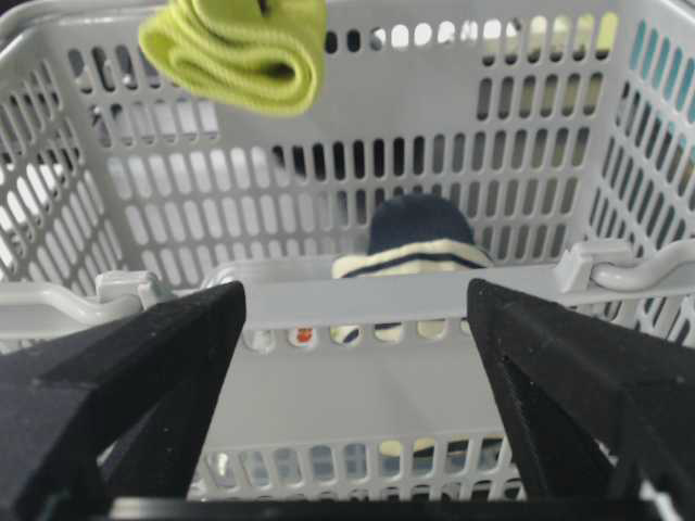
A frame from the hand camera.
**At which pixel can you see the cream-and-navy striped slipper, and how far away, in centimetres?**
column 413, row 250, 36.8 centimeters

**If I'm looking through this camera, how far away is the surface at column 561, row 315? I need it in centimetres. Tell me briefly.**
The distance between the lens and the surface at column 561, row 315 is 12.1 centimeters.

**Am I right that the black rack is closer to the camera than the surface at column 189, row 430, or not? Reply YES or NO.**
The camera can't see the black rack from here.

